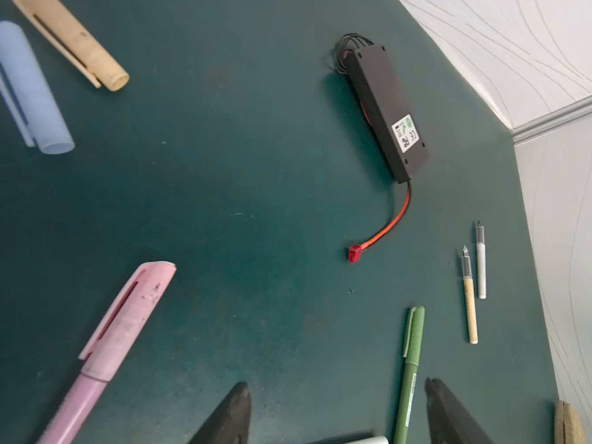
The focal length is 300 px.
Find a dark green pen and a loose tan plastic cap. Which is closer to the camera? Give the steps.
Dark green pen: pixel (408, 390), depth: about 28.0 cm
Loose tan plastic cap: pixel (71, 34), depth: about 15.6 cm
Compare the depths: 15.6 < 28.0
Closer: loose tan plastic cap
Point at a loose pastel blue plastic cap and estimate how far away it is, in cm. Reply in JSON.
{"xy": [27, 87], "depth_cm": 14.0}
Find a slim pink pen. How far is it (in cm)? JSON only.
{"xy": [103, 358], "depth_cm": 13.8}
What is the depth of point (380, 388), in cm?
26.8
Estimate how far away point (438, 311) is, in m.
0.359
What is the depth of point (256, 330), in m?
0.202
